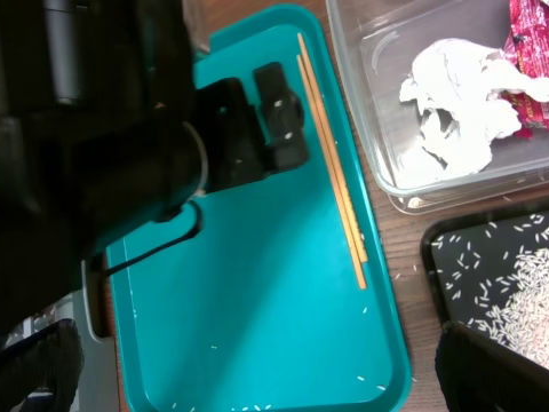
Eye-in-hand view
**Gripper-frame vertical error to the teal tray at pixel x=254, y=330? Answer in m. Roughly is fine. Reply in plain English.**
The up/down move of the end effector in its own frame that lines it up with the teal tray at pixel x=254, y=330 is 0.20 m down.

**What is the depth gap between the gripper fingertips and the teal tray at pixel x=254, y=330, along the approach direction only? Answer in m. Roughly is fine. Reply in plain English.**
The forward distance from the fingertips along the gripper's pointing direction to the teal tray at pixel x=254, y=330 is 0.22 m.

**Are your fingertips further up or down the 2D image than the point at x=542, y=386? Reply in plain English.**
The fingertips are further up in the 2D image.

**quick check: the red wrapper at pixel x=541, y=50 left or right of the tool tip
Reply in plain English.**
Relative to my fingers, the red wrapper at pixel x=541, y=50 is on my right.

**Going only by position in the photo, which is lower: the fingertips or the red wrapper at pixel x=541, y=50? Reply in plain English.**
The fingertips are lower in the photo.

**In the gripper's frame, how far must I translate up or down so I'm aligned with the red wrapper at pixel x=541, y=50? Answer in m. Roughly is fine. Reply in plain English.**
The gripper's vertical error to the red wrapper at pixel x=541, y=50, expressed in its own frame, is 0.06 m up.

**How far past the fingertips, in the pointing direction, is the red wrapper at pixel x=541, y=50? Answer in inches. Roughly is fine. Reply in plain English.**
Measured along the approach axis, the fingertips are short of the red wrapper at pixel x=541, y=50 by 9 in.

